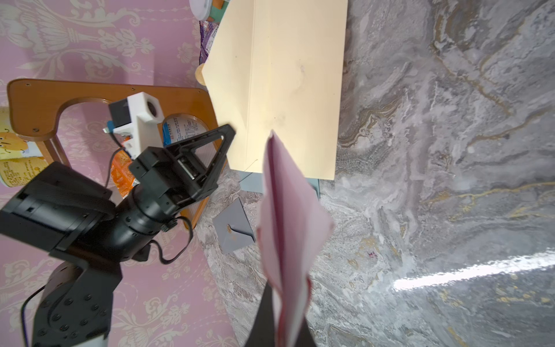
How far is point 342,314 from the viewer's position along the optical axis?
309 millimetres

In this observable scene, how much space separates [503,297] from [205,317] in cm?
85.6

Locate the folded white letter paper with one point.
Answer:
[288,222]

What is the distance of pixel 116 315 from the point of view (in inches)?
25.04

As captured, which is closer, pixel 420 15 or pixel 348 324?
pixel 420 15

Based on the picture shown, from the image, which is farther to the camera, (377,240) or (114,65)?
(114,65)

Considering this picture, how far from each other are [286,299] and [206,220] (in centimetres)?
67.4

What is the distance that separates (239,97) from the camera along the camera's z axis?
0.238m

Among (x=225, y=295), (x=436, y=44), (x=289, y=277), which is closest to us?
(x=289, y=277)

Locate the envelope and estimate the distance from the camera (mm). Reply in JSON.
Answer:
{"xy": [285, 78], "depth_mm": 230}

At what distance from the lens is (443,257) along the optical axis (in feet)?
0.642

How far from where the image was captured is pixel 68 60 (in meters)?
0.381

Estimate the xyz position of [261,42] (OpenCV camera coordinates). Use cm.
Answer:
(-1.9, -14.0, 22.9)

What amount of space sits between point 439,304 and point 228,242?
49.0 cm

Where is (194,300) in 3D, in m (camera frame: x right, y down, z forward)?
(-0.322, 0.471, 0.752)

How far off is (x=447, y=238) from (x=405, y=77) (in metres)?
0.153

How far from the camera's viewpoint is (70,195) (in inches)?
7.62

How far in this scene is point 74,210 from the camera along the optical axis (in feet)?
0.649

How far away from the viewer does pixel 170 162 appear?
22.1 cm
